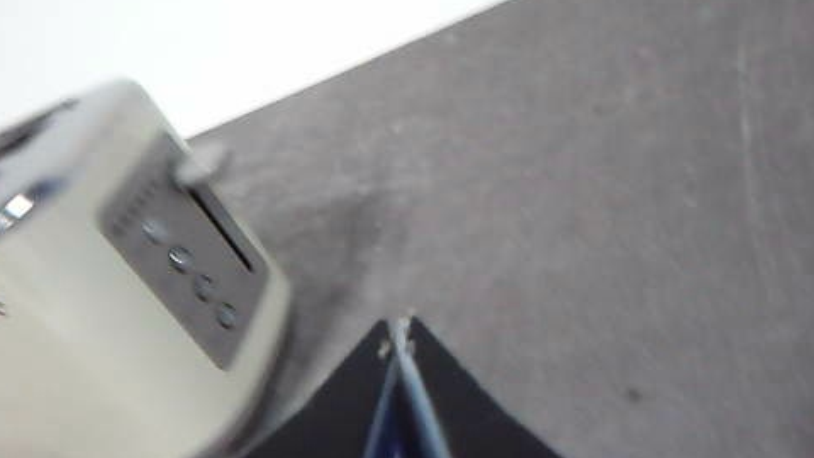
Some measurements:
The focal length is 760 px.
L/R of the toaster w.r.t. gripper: Left.
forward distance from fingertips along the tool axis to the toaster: 20.2 cm.
